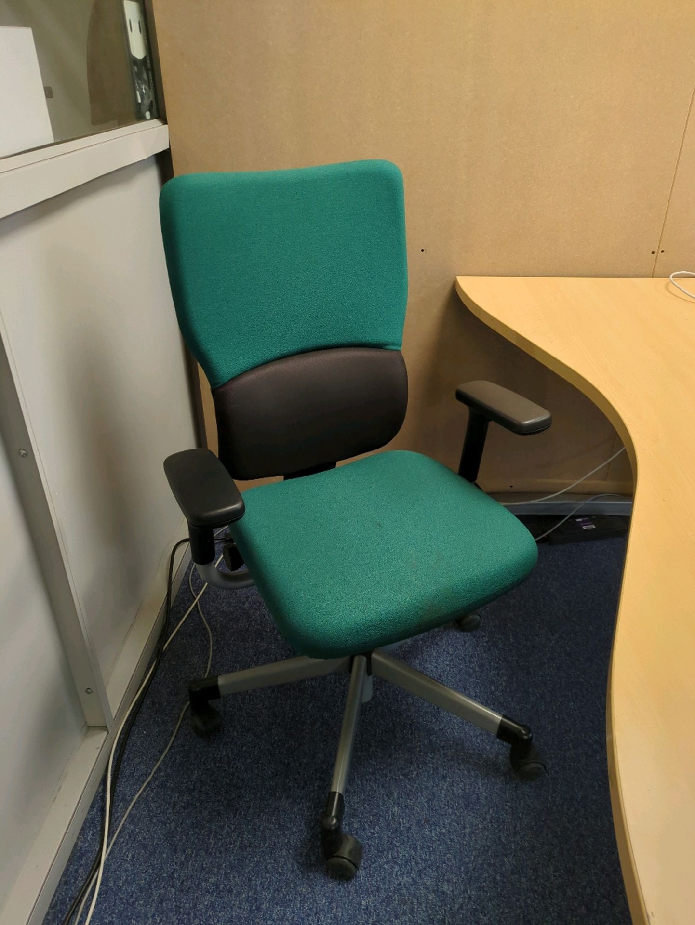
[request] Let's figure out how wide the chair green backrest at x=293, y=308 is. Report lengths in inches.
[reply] The real-world width of the chair green backrest at x=293, y=308 is close to 20.1 in.
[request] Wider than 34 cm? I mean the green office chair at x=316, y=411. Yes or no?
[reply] yes
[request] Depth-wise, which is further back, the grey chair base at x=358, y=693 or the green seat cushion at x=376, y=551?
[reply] Measured from the camera, the farther of the grey chair base at x=358, y=693 and the green seat cushion at x=376, y=551 is the grey chair base.
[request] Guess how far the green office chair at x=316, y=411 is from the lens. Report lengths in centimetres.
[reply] In this image, the depth of the green office chair at x=316, y=411 is roughly 143.4 cm.
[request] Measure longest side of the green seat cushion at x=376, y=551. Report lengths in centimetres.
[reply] Tip to tip, the green seat cushion at x=376, y=551 measures about 45.5 cm.
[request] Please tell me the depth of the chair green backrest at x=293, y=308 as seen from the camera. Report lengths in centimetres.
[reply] In camera coordinates, the chair green backrest at x=293, y=308 has a depth of 136.9 cm.
